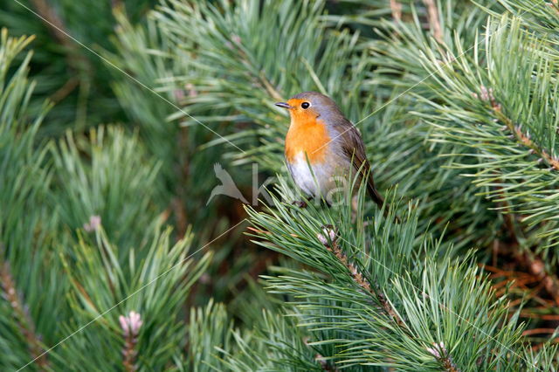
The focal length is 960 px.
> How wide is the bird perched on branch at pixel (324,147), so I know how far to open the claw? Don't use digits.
Three inches
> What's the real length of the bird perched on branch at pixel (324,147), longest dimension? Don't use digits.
Five inches
